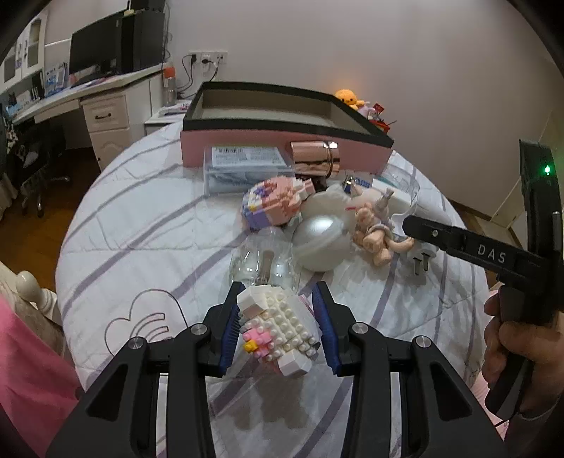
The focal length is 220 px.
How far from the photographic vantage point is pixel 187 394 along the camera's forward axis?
0.142 ft

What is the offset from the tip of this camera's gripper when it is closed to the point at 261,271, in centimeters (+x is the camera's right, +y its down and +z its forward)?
(-0.9, -1.0, 0.3)

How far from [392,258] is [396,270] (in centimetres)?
1.4

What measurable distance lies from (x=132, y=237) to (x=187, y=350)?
13.5cm

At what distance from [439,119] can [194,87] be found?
1.809 metres

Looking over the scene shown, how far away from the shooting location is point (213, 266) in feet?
0.504

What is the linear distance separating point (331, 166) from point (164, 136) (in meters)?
0.247

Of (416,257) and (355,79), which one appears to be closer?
(416,257)

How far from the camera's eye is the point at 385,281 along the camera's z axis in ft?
0.564

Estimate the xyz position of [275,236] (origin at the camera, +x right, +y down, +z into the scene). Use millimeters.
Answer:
(-1, 3, 157)

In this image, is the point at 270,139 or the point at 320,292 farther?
the point at 270,139

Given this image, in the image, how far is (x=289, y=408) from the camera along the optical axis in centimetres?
9.7

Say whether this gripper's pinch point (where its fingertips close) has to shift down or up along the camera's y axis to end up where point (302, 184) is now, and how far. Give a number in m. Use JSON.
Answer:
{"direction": "up", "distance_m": 0.073}

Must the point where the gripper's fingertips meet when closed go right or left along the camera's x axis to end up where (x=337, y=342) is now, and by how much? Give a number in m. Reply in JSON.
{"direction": "right", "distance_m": 0.022}

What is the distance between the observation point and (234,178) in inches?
7.85

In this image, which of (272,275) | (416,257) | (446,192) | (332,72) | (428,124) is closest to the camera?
(272,275)

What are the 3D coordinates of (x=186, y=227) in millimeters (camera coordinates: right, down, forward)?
(-76, -3, 173)

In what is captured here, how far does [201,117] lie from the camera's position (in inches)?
12.91

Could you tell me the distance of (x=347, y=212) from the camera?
167 mm

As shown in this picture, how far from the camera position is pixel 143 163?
22.1cm

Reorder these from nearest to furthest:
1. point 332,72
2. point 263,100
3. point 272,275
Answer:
point 272,275
point 263,100
point 332,72

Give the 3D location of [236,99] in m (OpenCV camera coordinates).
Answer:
(-0.081, -0.268, 0.376)

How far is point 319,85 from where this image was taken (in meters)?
1.124

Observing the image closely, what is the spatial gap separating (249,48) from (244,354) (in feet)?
4.699

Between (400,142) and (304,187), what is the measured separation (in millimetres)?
1668

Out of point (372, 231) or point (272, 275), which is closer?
point (272, 275)

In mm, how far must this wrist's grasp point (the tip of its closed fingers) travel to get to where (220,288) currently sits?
41
